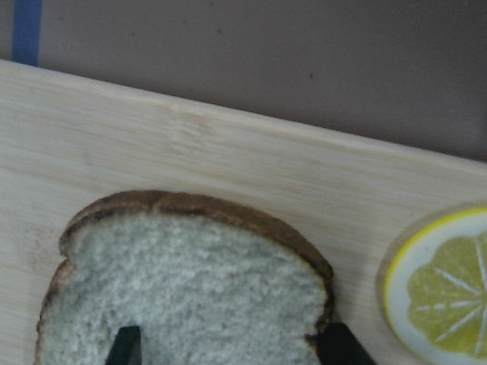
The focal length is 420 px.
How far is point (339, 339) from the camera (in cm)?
13.9
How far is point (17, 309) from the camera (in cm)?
16.4
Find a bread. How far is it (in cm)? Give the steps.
Position in the image: (226, 290)
Opposite edges: (44, 300), (332, 300)
Span in pixels = 332 - 44 = 288 px
True span ≈ 9.6 cm
Depth = focal length · true span / span in pixels = 420 · 9.6 / 288 = 14.0 cm
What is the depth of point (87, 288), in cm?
13.9
